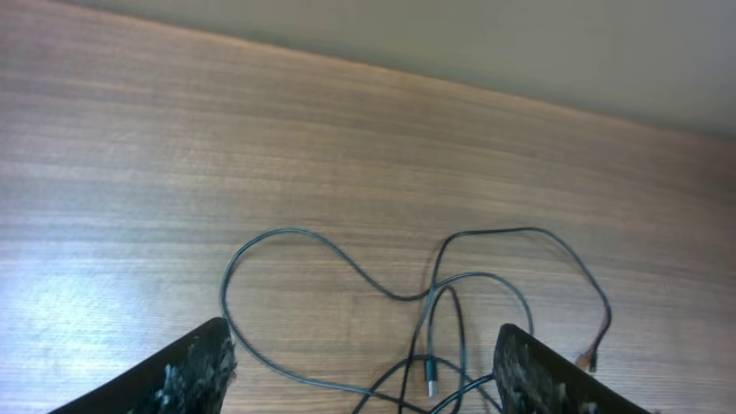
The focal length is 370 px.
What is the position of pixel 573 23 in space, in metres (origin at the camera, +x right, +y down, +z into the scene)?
(0.230, -0.207, 0.414)

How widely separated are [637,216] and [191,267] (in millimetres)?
525

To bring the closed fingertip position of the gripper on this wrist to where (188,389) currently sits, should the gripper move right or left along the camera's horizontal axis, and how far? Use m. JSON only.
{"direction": "left", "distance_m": 0.036}

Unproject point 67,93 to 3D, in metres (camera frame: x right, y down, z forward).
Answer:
(-0.287, -0.109, 0.351)

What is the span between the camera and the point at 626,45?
0.441 m

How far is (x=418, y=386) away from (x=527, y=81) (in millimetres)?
409

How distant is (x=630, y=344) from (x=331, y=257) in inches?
13.31

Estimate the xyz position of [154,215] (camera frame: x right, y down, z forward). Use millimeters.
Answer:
(-190, 7, 329)

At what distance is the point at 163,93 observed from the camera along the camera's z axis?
0.376m

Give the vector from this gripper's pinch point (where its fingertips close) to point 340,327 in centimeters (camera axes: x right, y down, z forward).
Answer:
(-2.4, 7.2, 23.7)

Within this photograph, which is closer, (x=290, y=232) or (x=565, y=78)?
(x=290, y=232)

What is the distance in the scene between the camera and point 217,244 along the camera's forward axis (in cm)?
33.3

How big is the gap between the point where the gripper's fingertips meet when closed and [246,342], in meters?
0.248

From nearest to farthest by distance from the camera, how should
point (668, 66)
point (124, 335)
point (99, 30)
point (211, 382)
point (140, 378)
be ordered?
point (140, 378), point (211, 382), point (124, 335), point (99, 30), point (668, 66)

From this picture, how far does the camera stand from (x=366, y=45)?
0.448 metres

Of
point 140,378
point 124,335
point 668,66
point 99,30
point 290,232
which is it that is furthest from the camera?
point 668,66

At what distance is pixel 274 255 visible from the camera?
342 mm

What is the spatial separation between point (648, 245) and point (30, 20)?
73.4 cm

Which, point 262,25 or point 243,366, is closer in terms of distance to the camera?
point 243,366

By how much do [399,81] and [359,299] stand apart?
273mm

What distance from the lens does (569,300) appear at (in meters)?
0.402

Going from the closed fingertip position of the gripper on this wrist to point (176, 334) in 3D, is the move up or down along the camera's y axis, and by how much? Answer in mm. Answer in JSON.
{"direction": "down", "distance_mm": 68}

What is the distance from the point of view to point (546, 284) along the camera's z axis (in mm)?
403

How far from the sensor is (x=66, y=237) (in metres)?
0.304

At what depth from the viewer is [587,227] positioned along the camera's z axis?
17.64 inches

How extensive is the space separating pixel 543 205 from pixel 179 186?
39.7cm
